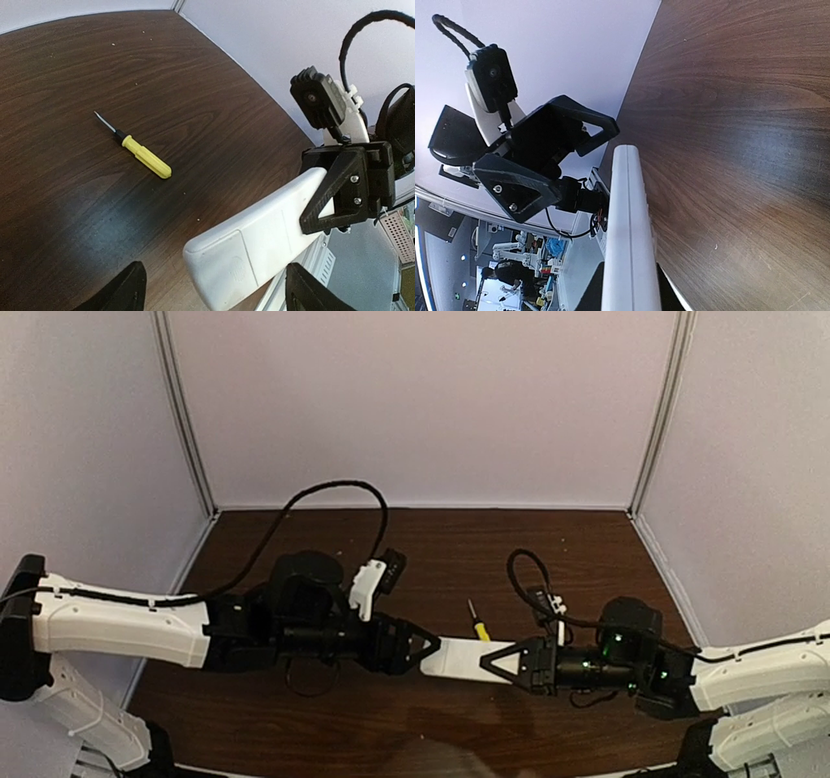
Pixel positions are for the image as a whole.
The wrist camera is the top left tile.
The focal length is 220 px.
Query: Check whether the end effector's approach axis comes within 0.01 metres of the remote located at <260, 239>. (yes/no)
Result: No
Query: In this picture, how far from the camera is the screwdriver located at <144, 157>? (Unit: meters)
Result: 0.288 metres
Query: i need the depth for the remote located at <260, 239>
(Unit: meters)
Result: 0.126 metres
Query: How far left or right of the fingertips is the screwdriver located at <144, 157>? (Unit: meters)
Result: Left: 0.097 metres
